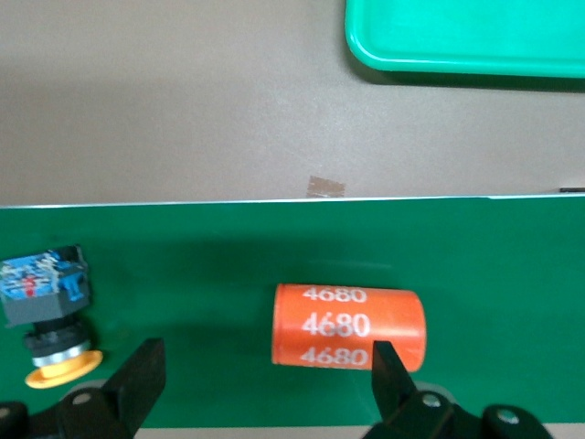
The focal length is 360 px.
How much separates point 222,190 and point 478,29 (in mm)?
235

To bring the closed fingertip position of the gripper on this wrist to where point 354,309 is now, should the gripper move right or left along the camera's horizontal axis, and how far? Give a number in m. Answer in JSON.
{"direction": "right", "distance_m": 0.043}

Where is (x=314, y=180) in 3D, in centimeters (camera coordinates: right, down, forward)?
(1.6, -3.2, 28.4)

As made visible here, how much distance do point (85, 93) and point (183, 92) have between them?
0.259 ft

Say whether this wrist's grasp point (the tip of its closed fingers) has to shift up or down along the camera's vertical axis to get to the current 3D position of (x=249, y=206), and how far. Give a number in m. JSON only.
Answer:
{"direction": "up", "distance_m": 0.069}

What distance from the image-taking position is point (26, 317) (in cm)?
20.1

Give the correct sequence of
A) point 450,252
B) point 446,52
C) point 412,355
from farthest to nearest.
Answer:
point 446,52 → point 450,252 → point 412,355

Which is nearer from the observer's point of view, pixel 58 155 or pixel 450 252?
pixel 450 252

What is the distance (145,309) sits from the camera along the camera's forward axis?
0.22 m

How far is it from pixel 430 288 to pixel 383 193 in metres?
0.09

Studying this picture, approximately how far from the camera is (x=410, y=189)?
28.3 centimetres

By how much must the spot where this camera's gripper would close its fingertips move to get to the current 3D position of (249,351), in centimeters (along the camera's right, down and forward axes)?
(-1.8, 2.4, 6.2)

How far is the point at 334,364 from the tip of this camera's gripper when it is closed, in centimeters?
4.4

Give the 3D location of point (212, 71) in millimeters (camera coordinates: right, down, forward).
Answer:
(-65, -117, 277)

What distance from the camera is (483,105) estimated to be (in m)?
0.28

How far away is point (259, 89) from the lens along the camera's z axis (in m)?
0.28

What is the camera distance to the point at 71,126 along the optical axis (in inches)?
11.11

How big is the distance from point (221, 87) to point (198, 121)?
32 millimetres

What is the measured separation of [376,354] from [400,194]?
0.559 feet

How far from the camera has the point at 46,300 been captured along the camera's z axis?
0.20m

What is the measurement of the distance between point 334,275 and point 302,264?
0.02m

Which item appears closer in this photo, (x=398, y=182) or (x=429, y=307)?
(x=429, y=307)

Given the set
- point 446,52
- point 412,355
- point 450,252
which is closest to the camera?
point 412,355

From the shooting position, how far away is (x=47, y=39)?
276mm

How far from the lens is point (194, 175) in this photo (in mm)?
285

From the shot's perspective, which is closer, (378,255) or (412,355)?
(412,355)

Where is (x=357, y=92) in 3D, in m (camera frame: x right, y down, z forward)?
(0.049, -0.100, 0.276)
